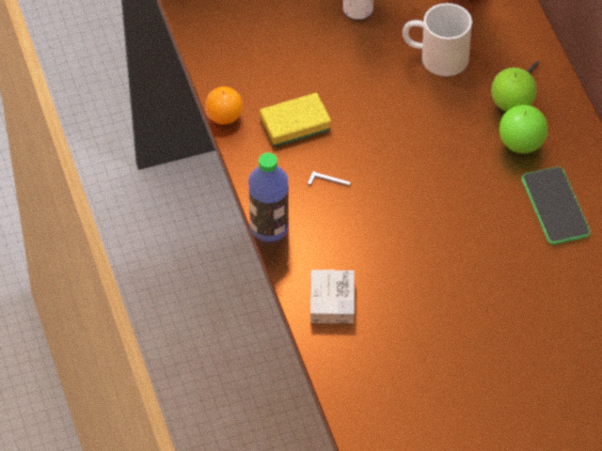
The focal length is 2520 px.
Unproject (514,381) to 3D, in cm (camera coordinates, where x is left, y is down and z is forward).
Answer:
(-34.1, 24.8, 401.1)

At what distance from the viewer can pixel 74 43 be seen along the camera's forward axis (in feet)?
18.106

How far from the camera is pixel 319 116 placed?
14.151 feet

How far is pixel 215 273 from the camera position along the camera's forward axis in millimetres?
5135

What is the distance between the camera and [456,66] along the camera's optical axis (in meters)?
4.388

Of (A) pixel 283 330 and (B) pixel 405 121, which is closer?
(B) pixel 405 121

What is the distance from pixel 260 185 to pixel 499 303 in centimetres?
43.6

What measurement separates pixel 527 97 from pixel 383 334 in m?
0.528

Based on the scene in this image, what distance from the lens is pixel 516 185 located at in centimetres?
425.3

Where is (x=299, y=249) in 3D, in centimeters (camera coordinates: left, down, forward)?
(0.2, 4.0, 417.3)

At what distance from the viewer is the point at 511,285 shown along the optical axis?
162.45 inches

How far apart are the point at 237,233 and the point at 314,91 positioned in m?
0.868

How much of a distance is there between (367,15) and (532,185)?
47.4 centimetres

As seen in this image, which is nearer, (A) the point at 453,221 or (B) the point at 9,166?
(A) the point at 453,221

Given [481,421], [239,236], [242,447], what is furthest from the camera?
[239,236]

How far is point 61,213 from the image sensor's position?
161.06 inches

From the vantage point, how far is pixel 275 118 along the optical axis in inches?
169.67
